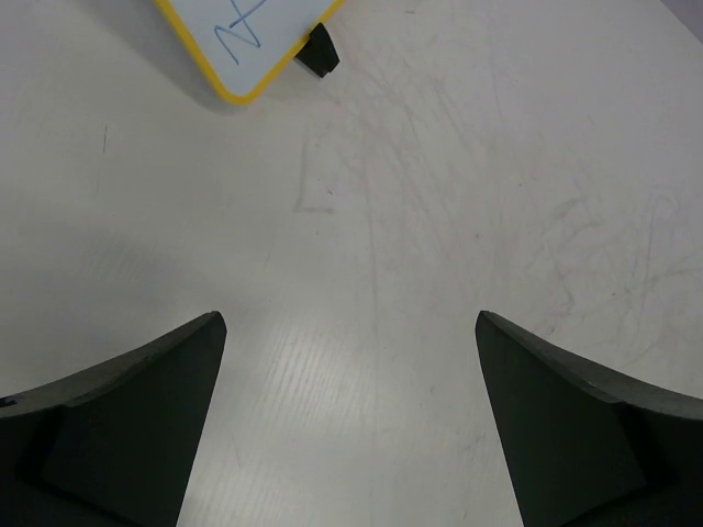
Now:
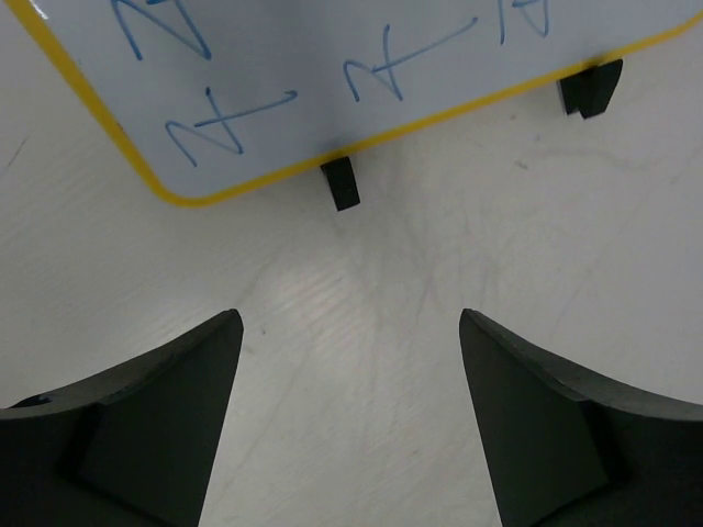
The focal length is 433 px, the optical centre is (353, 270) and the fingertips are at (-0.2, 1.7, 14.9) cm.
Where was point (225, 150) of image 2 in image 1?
[250, 46]
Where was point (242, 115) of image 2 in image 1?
[252, 11]
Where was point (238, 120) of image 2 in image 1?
[251, 16]
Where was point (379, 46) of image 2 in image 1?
out of view
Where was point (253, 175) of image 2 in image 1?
[271, 64]
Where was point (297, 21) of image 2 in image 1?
out of view
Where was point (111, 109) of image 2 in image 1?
[184, 22]
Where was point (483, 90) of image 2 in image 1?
out of view
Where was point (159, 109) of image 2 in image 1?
[209, 16]
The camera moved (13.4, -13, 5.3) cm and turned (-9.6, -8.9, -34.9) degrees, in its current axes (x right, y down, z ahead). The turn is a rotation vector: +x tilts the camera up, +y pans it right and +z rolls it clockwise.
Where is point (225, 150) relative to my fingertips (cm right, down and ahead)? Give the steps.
In image 1: (250, 46)
Lens distortion: small
Without the rotation = (250, 46) rotated by (9.6, 8.9, 34.9) degrees = (493, -53)
Disparity in x = 493 - 225 = 268 px
Pixels from centre = 493 - 353 = 140 px
Depth = (focal length × move right - pixels from centre × move ahead) / disparity = (433 × 13.4 - 140 × 5.3) / 268 = (5802.2 - 742) / 268 = 5060.2 / 268 = 18.9 cm
Right of the camera = (x - centre x) × depth / focal length = (225 - 353) × 18.9 / 433 = -5.6 cm
Down from the camera = (y - centre y) × depth / focal length = (150 - 270) × 18.9 / 433 = -5.2 cm
Offset = (right, down, depth) - fingertips = (-5.6, -5.2, 18.9) - (-0.2, 1.7, 14.9) = (-5.4, -6.9, 4.0) cm
Is that point where the fingertips would close? no
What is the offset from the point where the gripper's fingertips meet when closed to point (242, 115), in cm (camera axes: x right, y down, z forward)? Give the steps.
In image 1: (252, 11)
Lens distortion: small
Without the rotation = (252, 11) rotated by (9.6, 8.9, 34.9) degrees = (519, -90)
Disparity in x = 519 - 242 = 277 px
Pixels from centre = 519 - 353 = 166 px
Depth = (focal length × move right - pixels from centre × move ahead) / disparity = (433 × 13.4 - 166 × 5.3) / 277 = (5802.2 - 879.8) / 277 = 4922.4 / 277 = 17.8 cm
Right of the camera = (x - centre x) × depth / focal length = (242 - 353) × 17.8 / 433 = -4.6 cm
Down from the camera = (y - centre y) × depth / focal length = (115 - 270) × 17.8 / 433 = -6.4 cm
Offset = (right, down, depth) - fingertips = (-4.6, -6.4, 17.8) - (-0.2, 1.7, 14.9) = (-4.4, -8.1, 2.9) cm
Is that point where the fingertips would close? no
